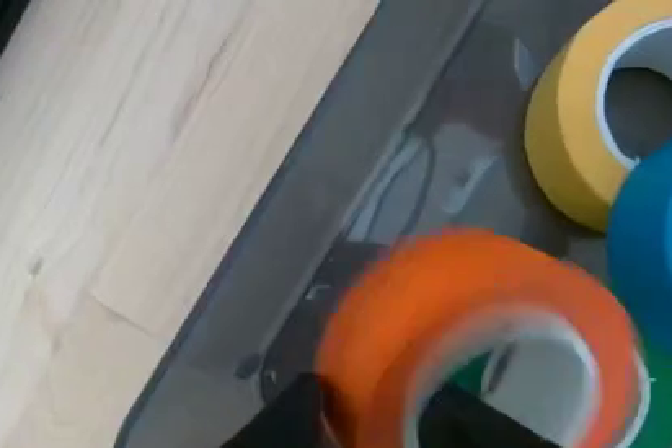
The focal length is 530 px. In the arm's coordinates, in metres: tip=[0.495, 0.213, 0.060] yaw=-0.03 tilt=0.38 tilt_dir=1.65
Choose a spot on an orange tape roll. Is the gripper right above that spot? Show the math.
Orange tape roll: pixel (475, 326)
Going straight down, the gripper lands at: (364, 390)
Offset right in the picture ≈ 0.020 m
Offset up in the picture ≈ 0.014 m
Picture right, in the arm's axes = (cos(yaw), sin(yaw)) = (cos(-0.03), sin(-0.03)) = (1.000, -0.030)
Picture up, in the arm's axes = (-sin(yaw), cos(yaw)) = (0.030, 1.000)
Move = offset right · picture right + offset up · picture up = 0.020 · (1.000, -0.030) + 0.014 · (0.030, 1.000) = (0.020, 0.013) m
New position = tip + move = (0.495, 0.213) + (0.020, 0.013) = (0.515, 0.226) m
Length of the move = √(0.020² + 0.013²) = 0.024 m
Lined up (within 0.02 m)? 0.024 ≥ 0.02, so no
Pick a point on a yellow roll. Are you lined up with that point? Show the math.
Yellow roll: pixel (622, 98)
Going straight down, the gripper lands at: (364, 390)
Offset right in the picture ≈ 0.078 m
Offset up in the picture ≈ 0.078 m
Picture right, in the arm's axes = (cos(yaw), sin(yaw)) = (cos(-0.03), sin(-0.03)) = (1.000, -0.030)
Picture up, in the arm's axes = (-sin(yaw), cos(yaw)) = (0.030, 1.000)
Move = offset right · picture right + offset up · picture up = 0.078 · (1.000, -0.030) + 0.078 · (0.030, 1.000) = (0.080, 0.076) m
New position = tip + move = (0.495, 0.213) + (0.080, 0.076) = (0.575, 0.289) m
Length of the move = √(0.080² + 0.076²) = 0.110 m
Lined up (within 0.02 m)? 0.110 ≥ 0.02, so no
